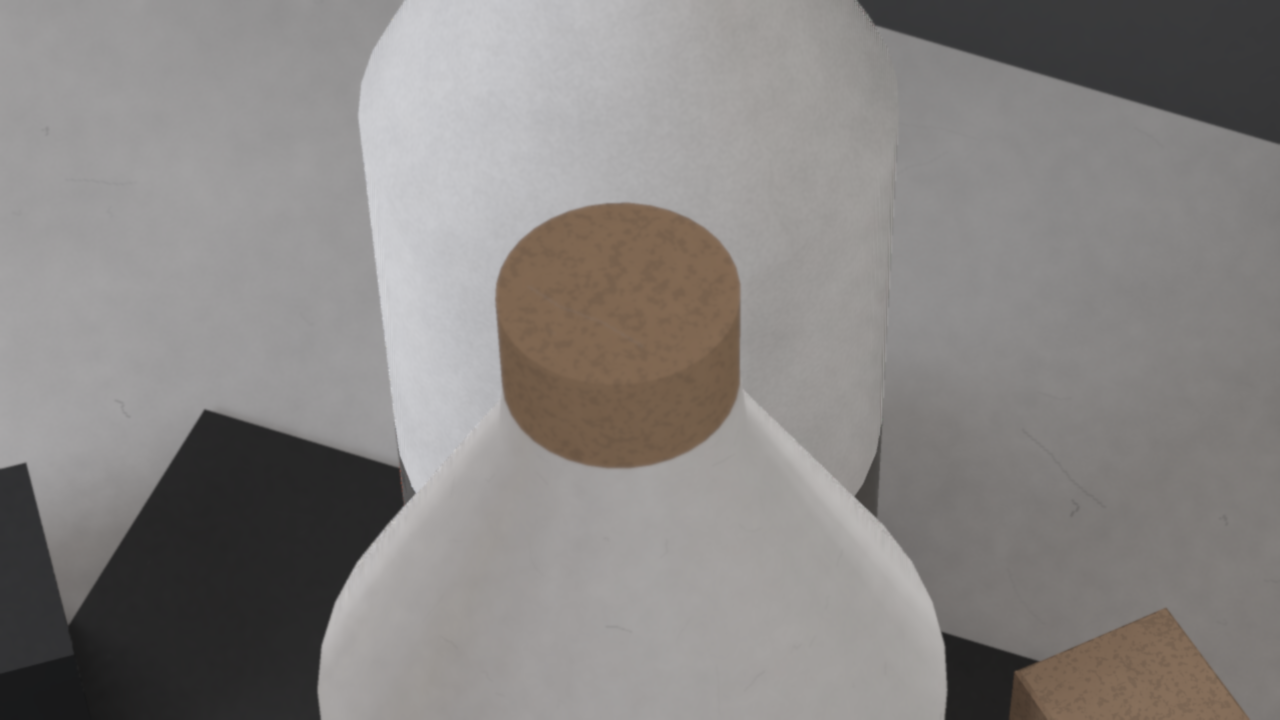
Question: From this vantage point, how far off is the surface at (582, 554), in cm? Roughly is fine.
Answer: Somewhere near 41 cm.

Question: the surface at (465, 445) vs the surface at (1047, 650), which is further away
Answer: The surface at (1047, 650) sits farther back.

Question: Range to the surface at (654, 663), in cm? Roughly is fine.
Answer: The camera is 42 cm from the surface at (654, 663).

Question: Which sits closer to the camera, the surface at (1234, 239) or the surface at (1174, 704), in this frame?
Answer: The surface at (1174, 704) is the nearer one.

Question: distance camera the surface at (880, 78)
(Unit: cm) Roughly is fine.
Answer: That's 53 cm.

